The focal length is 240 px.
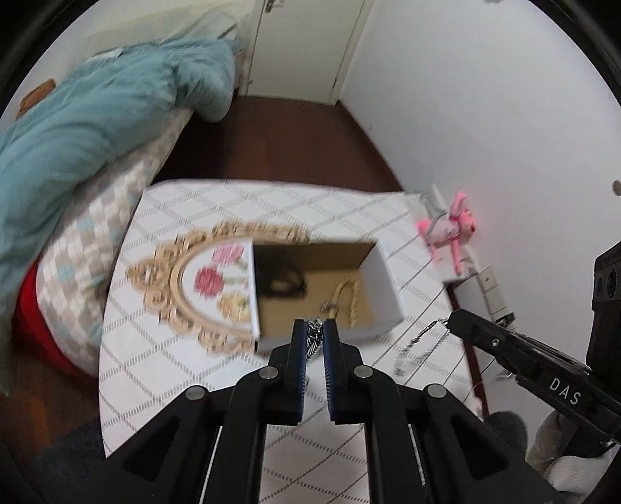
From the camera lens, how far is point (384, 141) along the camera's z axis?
1346 mm

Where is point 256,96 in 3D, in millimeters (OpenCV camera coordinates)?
(-516, -1530, 1739)

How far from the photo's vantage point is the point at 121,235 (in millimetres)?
315

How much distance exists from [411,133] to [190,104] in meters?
1.08

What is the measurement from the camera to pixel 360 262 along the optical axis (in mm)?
362

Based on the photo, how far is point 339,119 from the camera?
69.51 inches

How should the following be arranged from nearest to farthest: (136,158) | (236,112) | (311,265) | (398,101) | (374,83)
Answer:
(311,265) → (136,158) → (398,101) → (374,83) → (236,112)

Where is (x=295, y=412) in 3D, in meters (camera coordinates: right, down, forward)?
(-0.006, 0.049, 0.068)

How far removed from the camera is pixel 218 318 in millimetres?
282

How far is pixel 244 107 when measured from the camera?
155.1cm

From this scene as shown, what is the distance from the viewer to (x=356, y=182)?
128.4 cm

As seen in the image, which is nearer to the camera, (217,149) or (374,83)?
(217,149)

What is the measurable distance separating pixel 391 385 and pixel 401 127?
1.45 m

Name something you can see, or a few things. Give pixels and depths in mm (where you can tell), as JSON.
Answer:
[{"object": "table", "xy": [163, 357], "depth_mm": 234}, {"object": "thick chain", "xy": [313, 336]}, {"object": "box", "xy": [382, 271], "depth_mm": 313}, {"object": "thin chain", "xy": [416, 339]}]

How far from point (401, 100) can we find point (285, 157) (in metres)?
0.79

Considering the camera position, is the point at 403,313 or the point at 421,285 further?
the point at 421,285

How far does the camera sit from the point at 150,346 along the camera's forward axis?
235 millimetres

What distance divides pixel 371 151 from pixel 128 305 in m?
1.63
